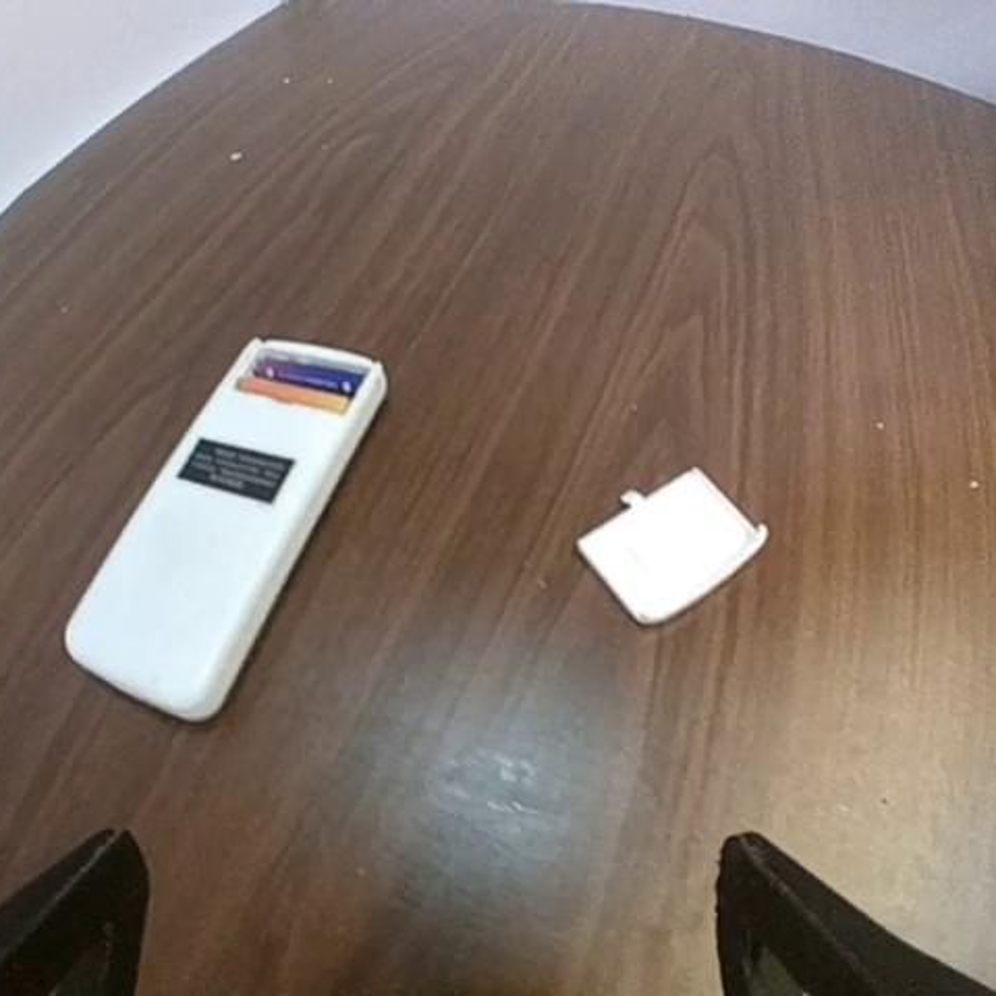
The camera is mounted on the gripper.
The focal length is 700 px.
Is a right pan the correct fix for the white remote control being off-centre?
no
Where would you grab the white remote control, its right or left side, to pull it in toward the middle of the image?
right
